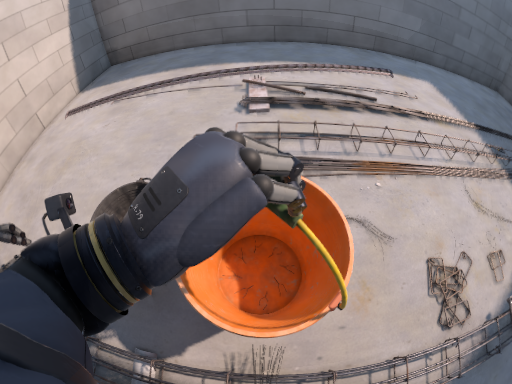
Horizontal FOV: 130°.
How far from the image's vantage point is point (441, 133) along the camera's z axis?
107.0 cm

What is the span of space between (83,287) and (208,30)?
108.73 inches

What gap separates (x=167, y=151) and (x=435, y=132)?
1576 mm

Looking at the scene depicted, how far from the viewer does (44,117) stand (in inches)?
55.02

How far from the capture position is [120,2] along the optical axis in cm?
162.0

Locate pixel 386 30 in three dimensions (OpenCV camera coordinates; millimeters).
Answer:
(1530, -1893, 1844)

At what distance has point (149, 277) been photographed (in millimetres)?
110

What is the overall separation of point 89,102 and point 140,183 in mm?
1729

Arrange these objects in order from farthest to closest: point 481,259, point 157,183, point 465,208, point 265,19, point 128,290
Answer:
point 265,19 → point 465,208 → point 481,259 → point 157,183 → point 128,290

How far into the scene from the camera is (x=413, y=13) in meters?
1.57

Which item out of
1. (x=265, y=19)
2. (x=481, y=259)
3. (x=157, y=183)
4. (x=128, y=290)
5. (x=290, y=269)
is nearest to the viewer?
(x=128, y=290)

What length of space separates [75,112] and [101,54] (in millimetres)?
1243

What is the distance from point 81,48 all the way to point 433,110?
3.54 meters

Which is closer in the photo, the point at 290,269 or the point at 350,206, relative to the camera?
the point at 290,269

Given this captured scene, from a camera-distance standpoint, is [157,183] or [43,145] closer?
[157,183]

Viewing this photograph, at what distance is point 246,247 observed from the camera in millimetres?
519

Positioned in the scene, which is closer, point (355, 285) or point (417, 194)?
point (355, 285)

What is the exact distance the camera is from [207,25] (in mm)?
2006

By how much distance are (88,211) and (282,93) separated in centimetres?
126.4

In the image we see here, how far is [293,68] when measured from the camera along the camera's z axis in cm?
157.4

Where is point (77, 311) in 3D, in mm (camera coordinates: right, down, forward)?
(-111, 74, 95)

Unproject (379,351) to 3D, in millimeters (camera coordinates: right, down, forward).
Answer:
(356, 460, 466)

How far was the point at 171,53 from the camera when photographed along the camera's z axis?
7.085ft
